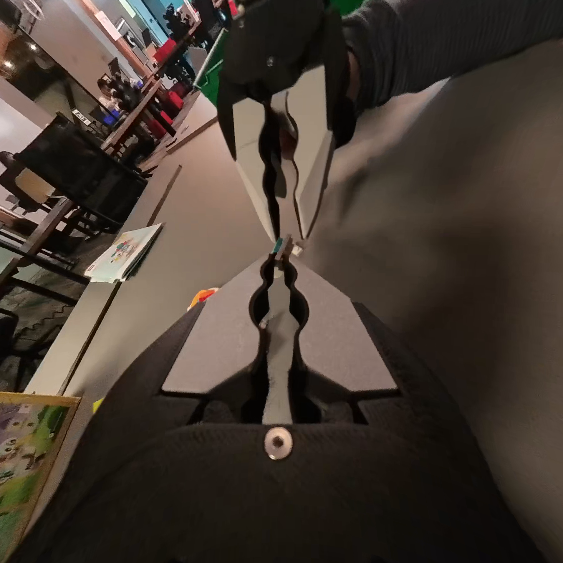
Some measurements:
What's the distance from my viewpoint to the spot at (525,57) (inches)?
7.8 in.

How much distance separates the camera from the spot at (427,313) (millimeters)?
145 mm.

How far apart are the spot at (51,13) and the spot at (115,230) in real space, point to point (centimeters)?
628.7 cm.

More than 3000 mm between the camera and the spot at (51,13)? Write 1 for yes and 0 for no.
1

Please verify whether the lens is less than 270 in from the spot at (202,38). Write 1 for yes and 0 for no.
1

